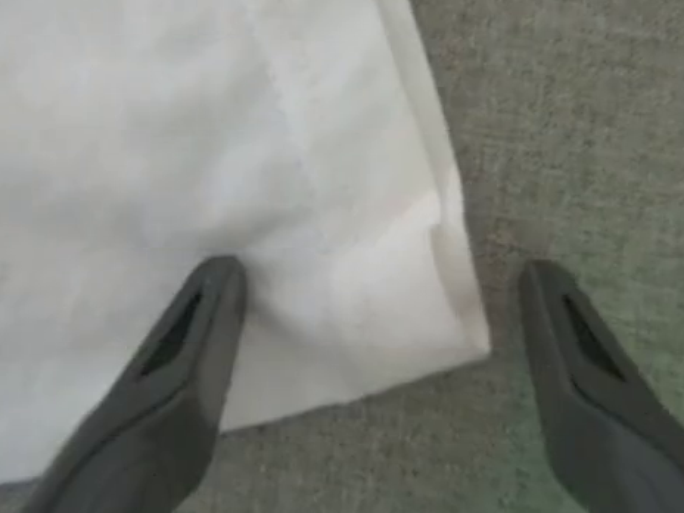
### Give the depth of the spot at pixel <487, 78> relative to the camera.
116 millimetres

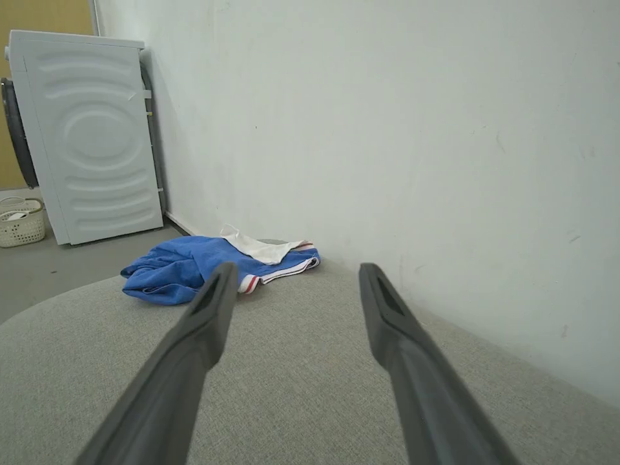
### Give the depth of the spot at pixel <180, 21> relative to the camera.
1141 millimetres

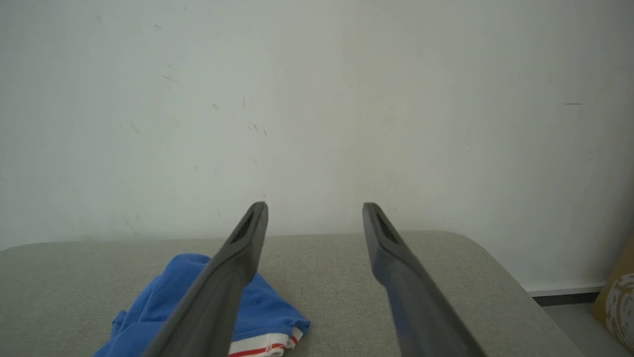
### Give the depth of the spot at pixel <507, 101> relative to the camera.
494 millimetres

